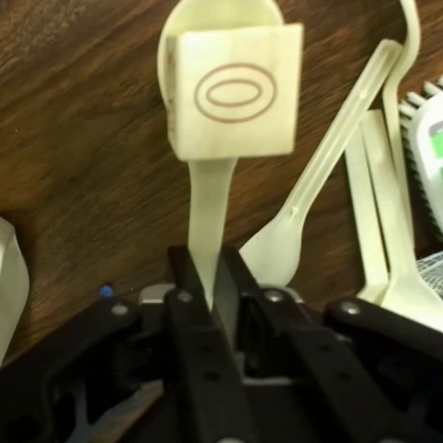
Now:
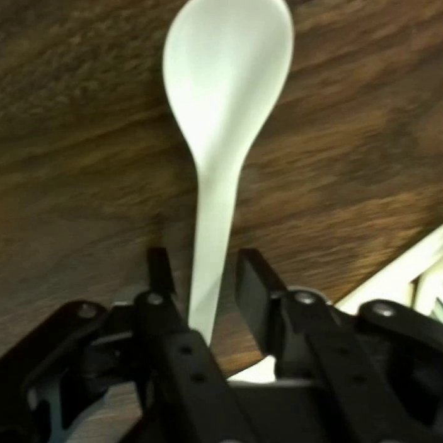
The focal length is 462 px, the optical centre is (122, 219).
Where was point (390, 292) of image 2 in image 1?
[360, 119]
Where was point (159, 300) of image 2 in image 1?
on the gripper
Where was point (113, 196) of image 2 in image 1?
[118, 91]
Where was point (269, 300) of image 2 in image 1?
on the gripper
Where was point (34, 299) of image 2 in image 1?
[84, 194]
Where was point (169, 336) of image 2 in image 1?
on the gripper
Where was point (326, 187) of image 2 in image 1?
hidden
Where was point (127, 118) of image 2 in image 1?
[111, 26]
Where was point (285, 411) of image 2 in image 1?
on the gripper
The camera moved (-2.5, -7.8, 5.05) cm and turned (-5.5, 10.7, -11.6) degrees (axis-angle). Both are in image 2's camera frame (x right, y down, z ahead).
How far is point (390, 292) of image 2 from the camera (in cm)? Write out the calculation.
Same point in image 1: (360, 119)
Lens distortion: small
Without the rotation = (360, 119) rotated by (5.5, -10.7, 11.6) degrees = (281, 121)
Disparity in y = 121 − 292 = -171 px
Pixels from centre = 121 − 219 = -98 px
Depth = (focal length × move down − pixels from centre × move ahead) / disparity = (462 × (-7.8) − (-98) × 5.05) / (-171) = (-3603.6 − (-494.9)) / (-171) = -3108.7 / (-171) = 18.2 cm
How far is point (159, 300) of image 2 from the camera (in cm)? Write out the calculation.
Same point in image 1: it moves with the camera, so can't triangulate
Depth ≈ 12.6 cm
